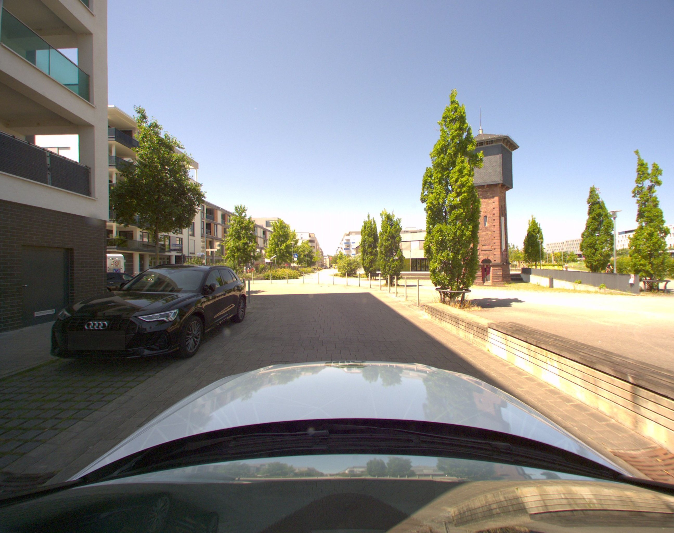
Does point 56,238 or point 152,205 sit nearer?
point 56,238

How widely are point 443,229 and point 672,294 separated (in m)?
12.6

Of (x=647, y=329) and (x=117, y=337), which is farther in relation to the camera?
(x=647, y=329)

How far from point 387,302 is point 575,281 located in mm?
17845

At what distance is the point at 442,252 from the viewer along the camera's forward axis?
8565 mm

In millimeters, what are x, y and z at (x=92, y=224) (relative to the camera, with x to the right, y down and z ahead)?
(-7798, -1239, 7905)

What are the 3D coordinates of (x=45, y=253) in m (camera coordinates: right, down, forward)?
(-7.87, -0.31, 6.69)

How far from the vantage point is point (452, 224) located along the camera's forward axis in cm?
828

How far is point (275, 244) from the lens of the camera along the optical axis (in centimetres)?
3917

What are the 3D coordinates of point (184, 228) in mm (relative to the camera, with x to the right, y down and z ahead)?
(-8962, -2024, 14353)

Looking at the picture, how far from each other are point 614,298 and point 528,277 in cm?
2890

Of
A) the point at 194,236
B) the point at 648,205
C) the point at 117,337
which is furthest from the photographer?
the point at 194,236

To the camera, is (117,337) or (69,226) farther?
(69,226)

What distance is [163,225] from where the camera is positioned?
1277cm

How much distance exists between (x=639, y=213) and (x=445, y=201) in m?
12.3

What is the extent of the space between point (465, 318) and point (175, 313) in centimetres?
545

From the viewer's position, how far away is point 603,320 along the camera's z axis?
724 cm

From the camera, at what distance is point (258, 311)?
29.1ft

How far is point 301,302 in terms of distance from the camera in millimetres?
10700

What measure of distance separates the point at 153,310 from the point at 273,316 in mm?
4173

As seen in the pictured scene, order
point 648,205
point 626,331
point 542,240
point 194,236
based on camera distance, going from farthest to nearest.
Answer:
point 194,236 > point 542,240 > point 648,205 > point 626,331

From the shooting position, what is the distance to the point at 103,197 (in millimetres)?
8208

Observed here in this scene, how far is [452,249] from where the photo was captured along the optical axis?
8.42 m
